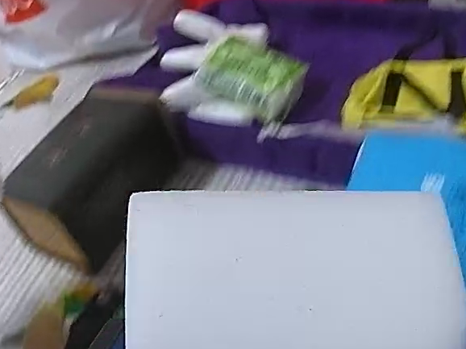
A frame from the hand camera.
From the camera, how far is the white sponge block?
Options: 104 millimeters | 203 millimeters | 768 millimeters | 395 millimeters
104 millimeters

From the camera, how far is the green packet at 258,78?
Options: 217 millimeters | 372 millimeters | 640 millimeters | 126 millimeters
372 millimeters

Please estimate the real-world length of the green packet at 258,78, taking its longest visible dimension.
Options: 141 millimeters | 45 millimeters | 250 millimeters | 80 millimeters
80 millimeters

